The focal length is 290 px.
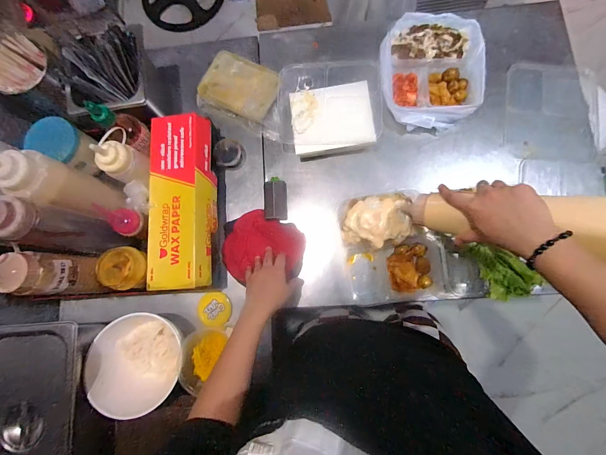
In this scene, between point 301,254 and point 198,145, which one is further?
point 301,254

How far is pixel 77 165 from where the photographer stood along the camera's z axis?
1.983 ft

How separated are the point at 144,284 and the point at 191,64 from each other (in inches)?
20.81

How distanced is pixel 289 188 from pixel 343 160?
13.5 cm

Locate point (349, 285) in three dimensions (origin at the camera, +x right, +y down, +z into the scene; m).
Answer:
(0.094, 0.118, 0.590)

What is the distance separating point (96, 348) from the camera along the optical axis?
0.52 meters

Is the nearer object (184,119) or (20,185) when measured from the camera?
(20,185)

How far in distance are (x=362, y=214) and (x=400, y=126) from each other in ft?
0.71

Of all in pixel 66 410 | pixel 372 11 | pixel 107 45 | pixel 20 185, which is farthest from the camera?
pixel 372 11

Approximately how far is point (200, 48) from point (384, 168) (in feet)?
1.73

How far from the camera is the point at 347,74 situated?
2.063 feet

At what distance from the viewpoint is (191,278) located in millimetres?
511

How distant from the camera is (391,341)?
24.18 inches

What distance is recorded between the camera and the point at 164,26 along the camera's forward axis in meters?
1.78

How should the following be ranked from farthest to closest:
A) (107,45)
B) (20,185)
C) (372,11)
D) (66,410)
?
(372,11)
(107,45)
(66,410)
(20,185)

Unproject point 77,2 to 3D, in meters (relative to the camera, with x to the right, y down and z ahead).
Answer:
(-1.156, -1.151, 1.482)

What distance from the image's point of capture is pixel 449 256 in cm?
58.1

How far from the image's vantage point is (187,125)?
566 mm

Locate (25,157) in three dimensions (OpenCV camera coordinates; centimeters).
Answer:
(-39.2, -9.8, 41.0)

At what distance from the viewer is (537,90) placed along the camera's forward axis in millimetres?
639

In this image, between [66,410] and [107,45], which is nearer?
[66,410]

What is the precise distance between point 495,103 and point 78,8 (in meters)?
1.98

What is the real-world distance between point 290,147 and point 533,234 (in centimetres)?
46.7
